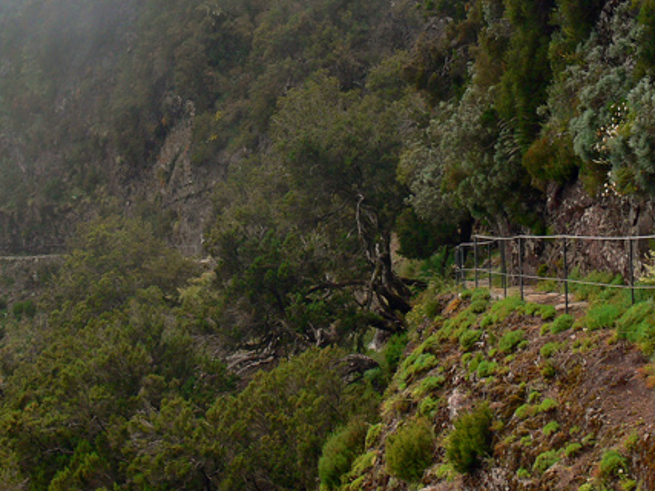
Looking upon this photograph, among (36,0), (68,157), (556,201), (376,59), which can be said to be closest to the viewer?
(556,201)

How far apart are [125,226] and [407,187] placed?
74.3 feet

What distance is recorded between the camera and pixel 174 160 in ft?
166

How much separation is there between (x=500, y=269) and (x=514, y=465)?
907cm

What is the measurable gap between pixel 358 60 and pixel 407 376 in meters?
30.6

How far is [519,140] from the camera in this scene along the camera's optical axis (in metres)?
17.2

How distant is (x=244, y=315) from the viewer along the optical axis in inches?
975

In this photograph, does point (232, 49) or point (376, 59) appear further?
point (232, 49)

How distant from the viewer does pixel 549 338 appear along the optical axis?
10.9 m

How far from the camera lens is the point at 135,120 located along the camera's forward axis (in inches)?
2136

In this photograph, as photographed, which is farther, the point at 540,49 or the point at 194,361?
the point at 194,361

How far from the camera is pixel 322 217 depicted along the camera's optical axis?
24494mm

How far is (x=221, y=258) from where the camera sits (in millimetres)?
24969

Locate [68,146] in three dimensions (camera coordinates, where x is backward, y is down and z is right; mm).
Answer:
(-60900, -7714, -20400)

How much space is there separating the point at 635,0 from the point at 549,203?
4.30 m

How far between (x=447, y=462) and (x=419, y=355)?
470cm

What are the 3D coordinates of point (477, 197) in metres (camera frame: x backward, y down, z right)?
(-18.26, -1.11, 3.23)

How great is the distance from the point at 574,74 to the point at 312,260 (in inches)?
407

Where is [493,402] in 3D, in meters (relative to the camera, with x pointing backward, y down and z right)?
(-10.08, 1.81, 1.89)

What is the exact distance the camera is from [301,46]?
44647mm

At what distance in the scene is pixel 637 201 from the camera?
13596 millimetres

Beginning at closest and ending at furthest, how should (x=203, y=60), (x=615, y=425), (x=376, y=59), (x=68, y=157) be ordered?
(x=615, y=425) → (x=376, y=59) → (x=203, y=60) → (x=68, y=157)
